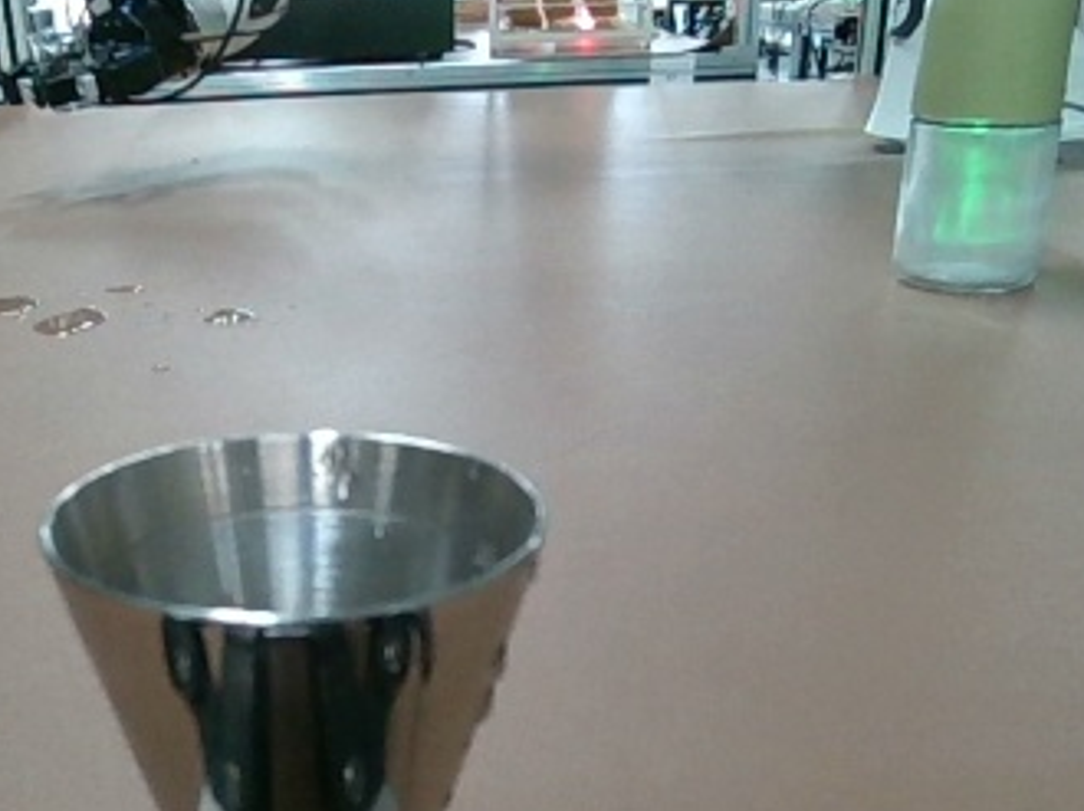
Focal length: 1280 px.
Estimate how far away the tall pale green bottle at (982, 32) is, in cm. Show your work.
Actual size ≈ 6.5 cm
Opposite edges: (929, 26), (1069, 44)
Apparent size = √((1069 - 929)² + (44 - 26)²) = 141 px
Distance from the camera = focal length × actual size / apparent size = 1280 × 6.5 / 141 = 59.0 cm
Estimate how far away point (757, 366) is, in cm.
55.5
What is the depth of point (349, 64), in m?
2.333
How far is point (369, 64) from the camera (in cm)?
233.2
